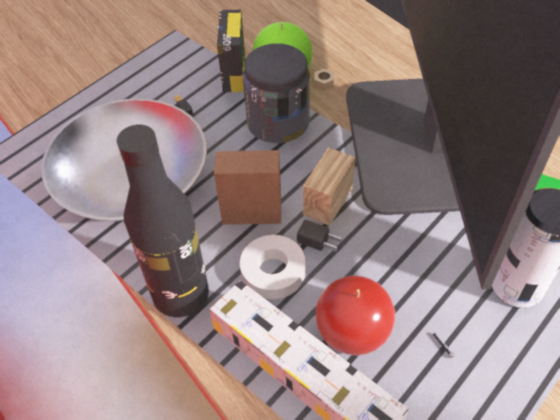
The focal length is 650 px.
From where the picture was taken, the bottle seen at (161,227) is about 54.5 centimeters away.
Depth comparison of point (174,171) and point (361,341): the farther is point (174,171).
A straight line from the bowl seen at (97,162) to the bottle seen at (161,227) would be 28.2 centimeters long.
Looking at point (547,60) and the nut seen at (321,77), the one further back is the nut seen at (321,77).
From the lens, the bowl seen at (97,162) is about 78.7 centimeters away.
